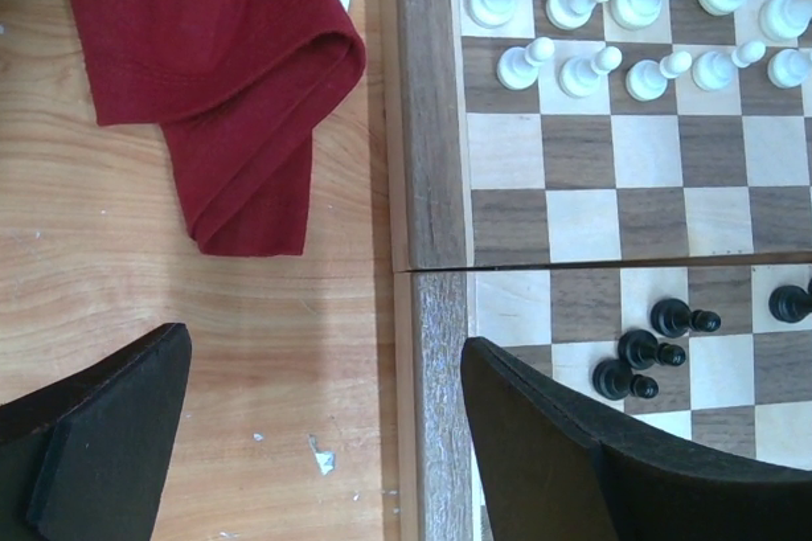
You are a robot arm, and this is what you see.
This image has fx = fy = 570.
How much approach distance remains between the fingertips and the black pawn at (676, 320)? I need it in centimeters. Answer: Roughly 4.9 centimeters
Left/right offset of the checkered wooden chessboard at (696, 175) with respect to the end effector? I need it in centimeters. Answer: 15.0 centimeters right
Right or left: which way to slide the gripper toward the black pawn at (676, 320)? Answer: Right
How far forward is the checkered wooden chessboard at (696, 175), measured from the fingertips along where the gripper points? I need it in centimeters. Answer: Roughly 10.1 centimeters
